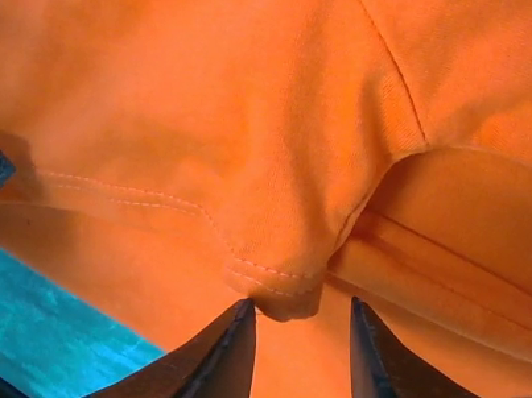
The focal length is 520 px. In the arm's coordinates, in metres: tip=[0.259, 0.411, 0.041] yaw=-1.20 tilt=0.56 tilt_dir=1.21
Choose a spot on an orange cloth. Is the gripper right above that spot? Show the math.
Orange cloth: pixel (469, 132)
Where the gripper would land: (301, 312)
Gap right in the picture ~ 0.038 m
Gap up in the picture ~ 0.055 m
Picture right, in the arm's axes = (cos(yaw), sin(yaw)) = (cos(-1.20), sin(-1.20)) = (0.362, -0.932)
Picture up, in the arm's axes = (-sin(yaw), cos(yaw)) = (0.932, 0.362)
Move = gap right * picture right + gap up * picture up = 0.038 * (0.362, -0.932) + 0.055 * (0.932, 0.362) = (0.065, -0.016) m
New position = tip + move = (0.259, 0.411) + (0.065, -0.016) = (0.324, 0.395) m
Length of the move = sqrt(0.065**2 + (-0.016)**2) = 0.067 m
Lined up (within 0.02 m)? 0.067 >= 0.02, so no
